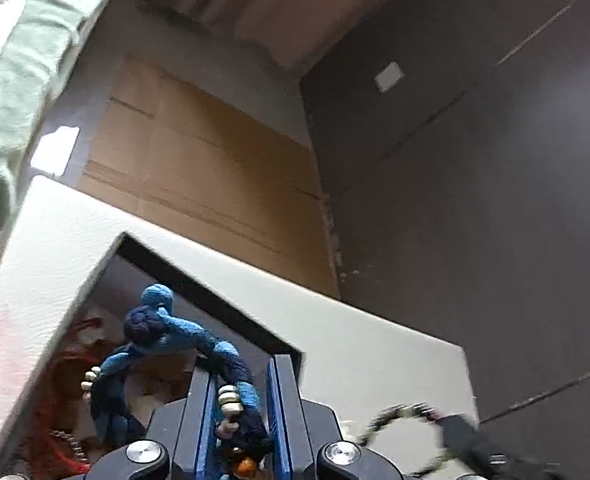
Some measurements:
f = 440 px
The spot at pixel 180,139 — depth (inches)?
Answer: 40.1 inches.
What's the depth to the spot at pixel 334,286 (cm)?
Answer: Looks like 111.9 centimeters.
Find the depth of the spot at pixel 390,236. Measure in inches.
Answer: It's about 41.5 inches away.
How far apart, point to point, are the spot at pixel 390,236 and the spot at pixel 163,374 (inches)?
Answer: It comes to 36.4 inches.
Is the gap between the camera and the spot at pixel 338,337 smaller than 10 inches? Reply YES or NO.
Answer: NO
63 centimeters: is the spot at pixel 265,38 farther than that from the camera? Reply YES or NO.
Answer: YES
